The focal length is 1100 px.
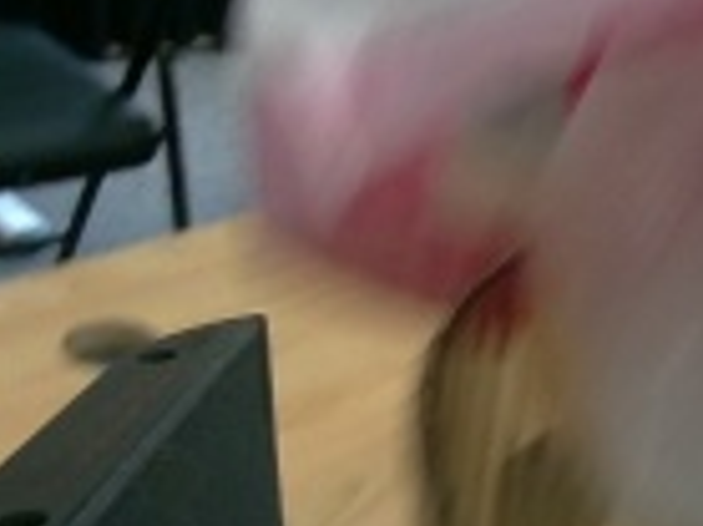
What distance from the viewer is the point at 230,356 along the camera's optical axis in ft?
0.31

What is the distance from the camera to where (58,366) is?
1.988ft

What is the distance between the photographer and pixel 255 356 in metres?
0.10

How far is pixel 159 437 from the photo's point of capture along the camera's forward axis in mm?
81

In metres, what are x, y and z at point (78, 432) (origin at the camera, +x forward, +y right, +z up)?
(0.083, -0.019, -0.012)

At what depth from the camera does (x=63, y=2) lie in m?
2.23

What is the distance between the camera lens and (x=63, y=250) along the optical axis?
1693 millimetres

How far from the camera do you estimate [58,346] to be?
624mm

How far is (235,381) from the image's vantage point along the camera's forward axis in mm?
94

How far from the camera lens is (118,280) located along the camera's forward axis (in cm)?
69.0

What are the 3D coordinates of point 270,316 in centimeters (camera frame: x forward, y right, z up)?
(67.4, -4.4, -3.2)

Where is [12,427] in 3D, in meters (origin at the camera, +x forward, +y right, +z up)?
(0.561, -0.157, -0.080)
